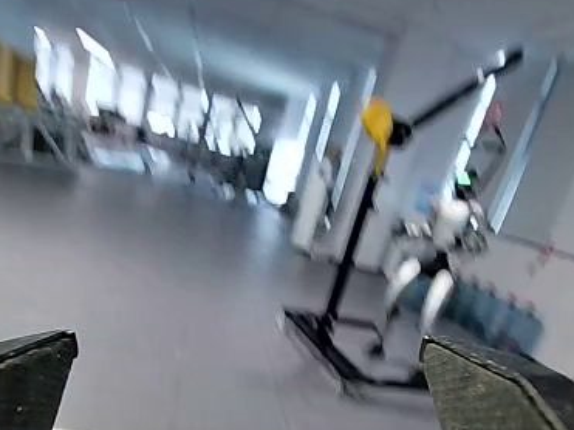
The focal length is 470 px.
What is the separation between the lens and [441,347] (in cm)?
9.5

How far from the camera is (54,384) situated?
88 mm

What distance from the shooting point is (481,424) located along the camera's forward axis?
0.251ft

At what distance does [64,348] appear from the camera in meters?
0.093

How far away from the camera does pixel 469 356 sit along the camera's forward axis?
8.4 cm

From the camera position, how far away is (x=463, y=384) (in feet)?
0.275

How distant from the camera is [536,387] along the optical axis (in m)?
0.069

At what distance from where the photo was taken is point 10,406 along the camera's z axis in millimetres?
71

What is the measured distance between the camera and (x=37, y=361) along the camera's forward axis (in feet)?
0.266
